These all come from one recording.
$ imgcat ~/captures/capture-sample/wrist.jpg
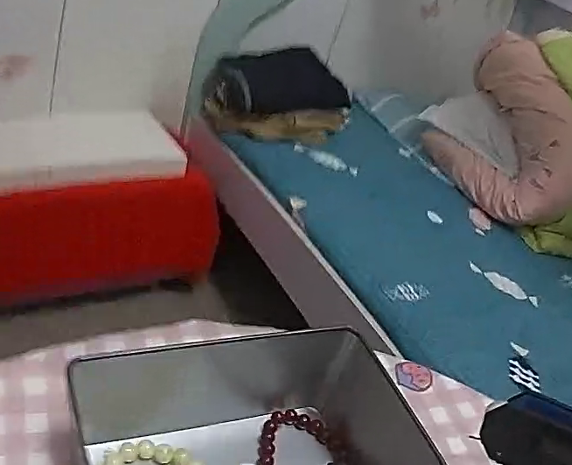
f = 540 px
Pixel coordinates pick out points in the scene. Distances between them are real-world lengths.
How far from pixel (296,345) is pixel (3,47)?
1251 mm
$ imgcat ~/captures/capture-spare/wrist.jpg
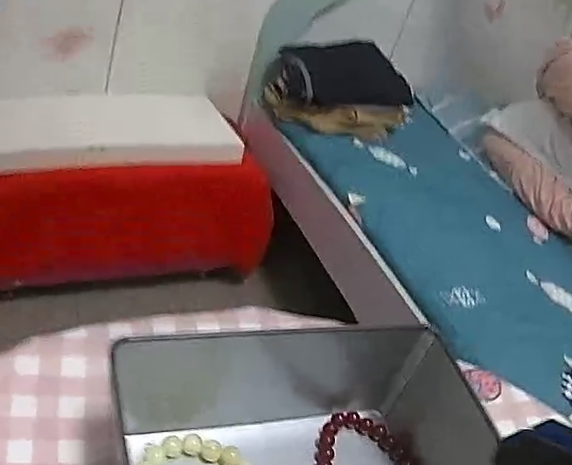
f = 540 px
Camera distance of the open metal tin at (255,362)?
219 mm
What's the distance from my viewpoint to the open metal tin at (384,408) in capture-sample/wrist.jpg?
250 mm
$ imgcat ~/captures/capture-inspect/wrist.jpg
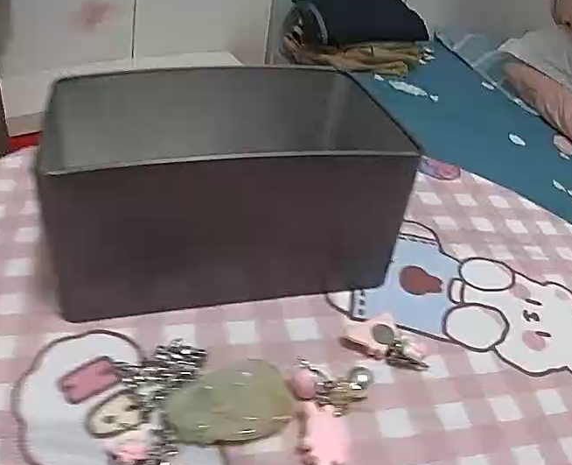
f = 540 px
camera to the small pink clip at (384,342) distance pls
209 mm
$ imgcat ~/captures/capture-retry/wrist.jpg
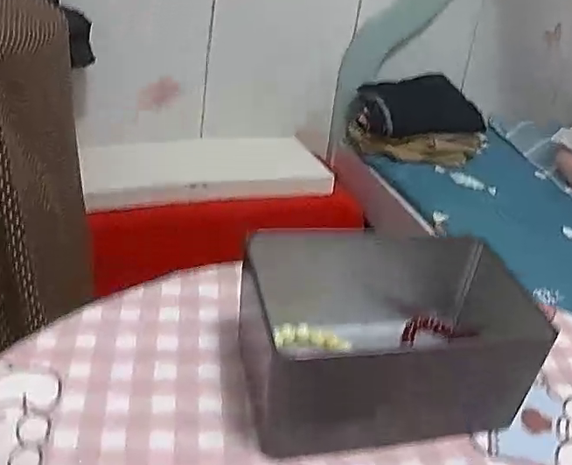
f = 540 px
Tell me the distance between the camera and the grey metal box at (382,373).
225 mm
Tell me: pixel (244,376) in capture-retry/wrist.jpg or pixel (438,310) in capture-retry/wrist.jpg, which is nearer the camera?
Pixel (244,376) in capture-retry/wrist.jpg
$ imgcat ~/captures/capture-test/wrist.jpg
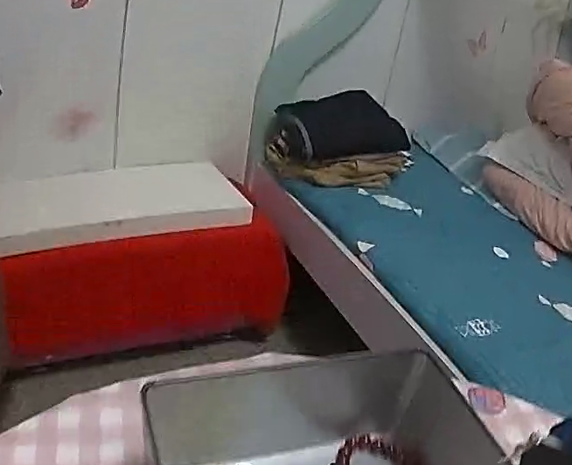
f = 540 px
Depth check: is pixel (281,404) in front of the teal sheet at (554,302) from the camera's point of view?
Yep
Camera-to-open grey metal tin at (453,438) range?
242 mm
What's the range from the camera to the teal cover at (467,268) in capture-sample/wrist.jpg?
1110 mm
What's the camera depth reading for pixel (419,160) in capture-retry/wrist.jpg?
1392 mm
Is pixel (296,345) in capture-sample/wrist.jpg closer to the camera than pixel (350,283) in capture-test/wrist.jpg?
Yep
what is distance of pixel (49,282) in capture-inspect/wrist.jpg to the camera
223 mm
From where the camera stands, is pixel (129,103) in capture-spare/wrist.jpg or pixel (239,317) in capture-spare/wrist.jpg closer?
Pixel (239,317) in capture-spare/wrist.jpg
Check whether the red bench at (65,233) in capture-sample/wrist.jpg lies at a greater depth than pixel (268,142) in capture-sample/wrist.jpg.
Nope
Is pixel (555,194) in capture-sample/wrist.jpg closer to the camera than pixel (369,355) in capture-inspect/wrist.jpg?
Nope
